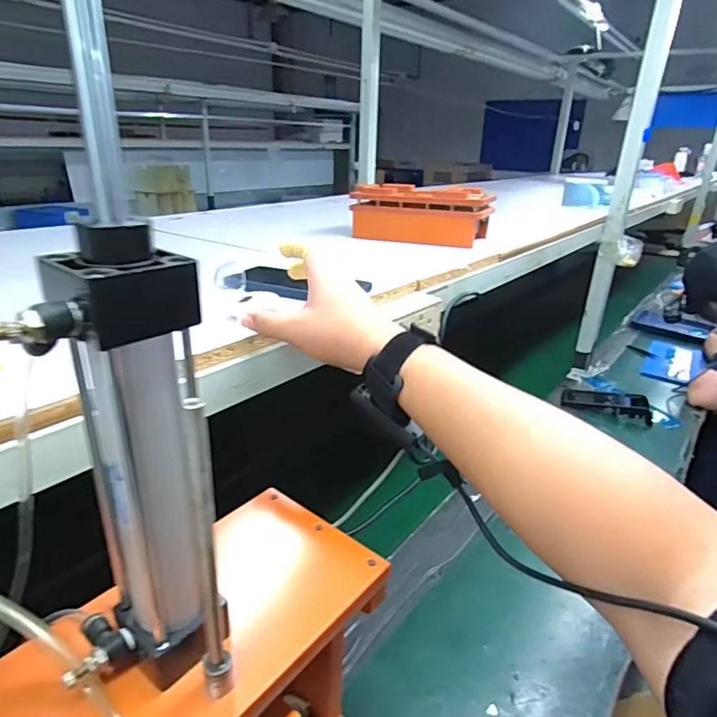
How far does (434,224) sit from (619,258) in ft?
2.526

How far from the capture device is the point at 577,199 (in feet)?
5.172

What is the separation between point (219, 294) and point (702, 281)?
60.45 inches

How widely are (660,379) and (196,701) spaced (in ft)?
5.394

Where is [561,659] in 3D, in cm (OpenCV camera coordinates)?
(27.6, 40.9, 68.0)

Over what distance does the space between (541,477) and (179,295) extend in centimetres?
23.9

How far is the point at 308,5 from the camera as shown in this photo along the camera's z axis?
1692 mm

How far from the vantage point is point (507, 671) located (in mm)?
660

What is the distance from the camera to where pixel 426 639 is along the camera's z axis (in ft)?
2.269

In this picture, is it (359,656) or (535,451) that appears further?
(359,656)

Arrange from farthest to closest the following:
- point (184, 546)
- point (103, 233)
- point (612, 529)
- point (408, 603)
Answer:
point (408, 603)
point (612, 529)
point (184, 546)
point (103, 233)

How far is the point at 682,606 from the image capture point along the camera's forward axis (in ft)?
0.824

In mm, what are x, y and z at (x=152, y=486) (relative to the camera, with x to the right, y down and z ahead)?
(-92, 57, 225)

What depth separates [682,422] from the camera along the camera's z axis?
4.427 feet

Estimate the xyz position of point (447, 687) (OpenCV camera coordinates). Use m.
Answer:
(0.112, 0.415, 0.631)

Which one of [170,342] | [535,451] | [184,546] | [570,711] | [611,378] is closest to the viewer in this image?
[170,342]

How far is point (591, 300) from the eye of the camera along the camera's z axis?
149.0 centimetres

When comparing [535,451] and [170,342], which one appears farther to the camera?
[535,451]

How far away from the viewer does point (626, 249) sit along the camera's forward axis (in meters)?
1.370

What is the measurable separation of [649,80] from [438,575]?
1.253m

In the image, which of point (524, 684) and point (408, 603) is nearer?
point (524, 684)

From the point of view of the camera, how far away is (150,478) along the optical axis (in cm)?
22.3

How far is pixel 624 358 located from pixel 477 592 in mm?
1269
